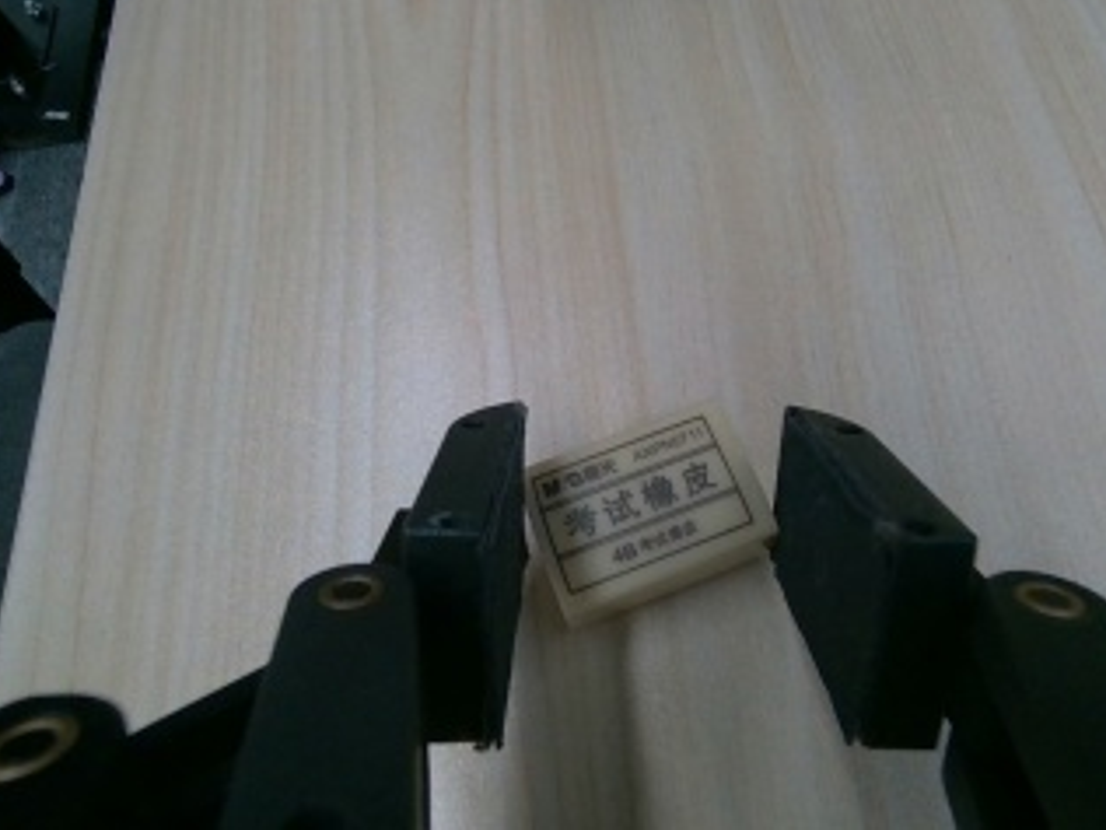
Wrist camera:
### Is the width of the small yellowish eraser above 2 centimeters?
yes

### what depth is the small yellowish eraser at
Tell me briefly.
Its depth is about 10.7 centimeters.

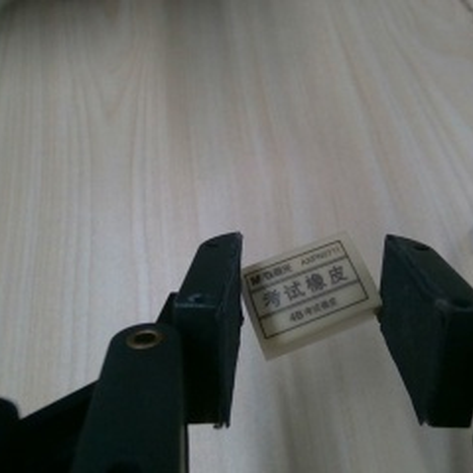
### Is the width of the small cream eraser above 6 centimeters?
no

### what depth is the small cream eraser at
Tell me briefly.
Its depth is about 8.9 centimeters.

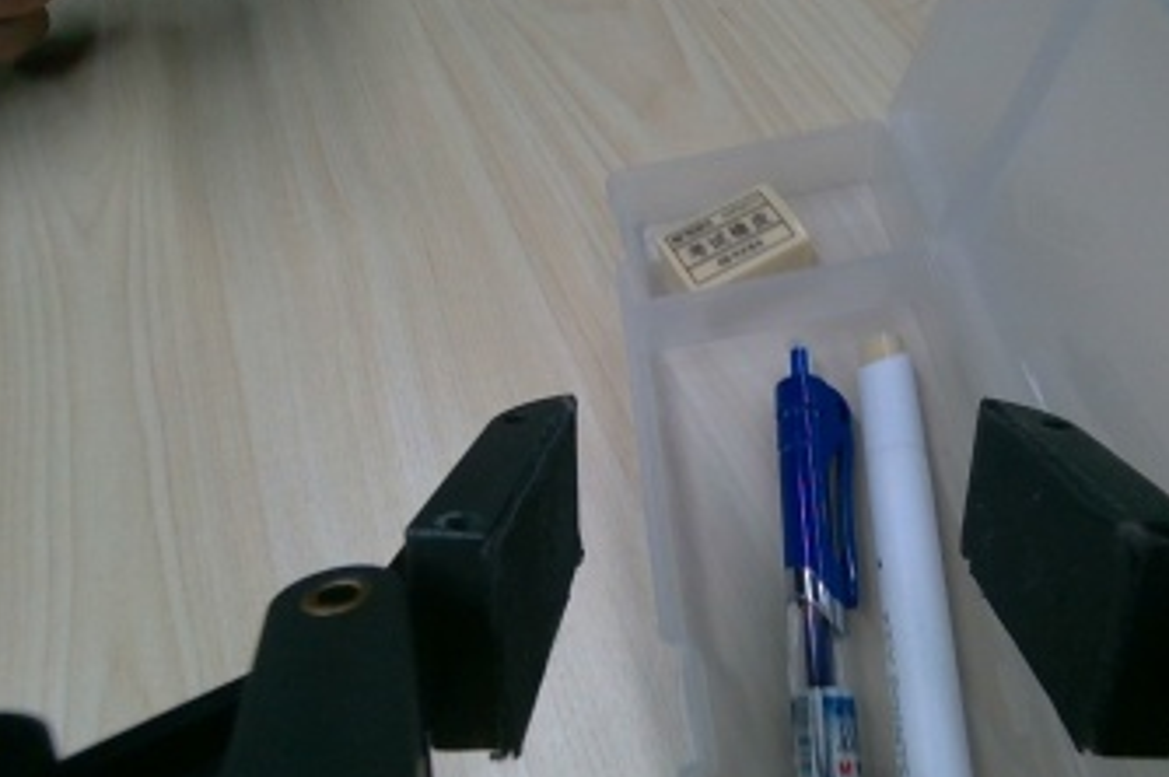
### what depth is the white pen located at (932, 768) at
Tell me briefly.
Its depth is about 12.8 centimeters.

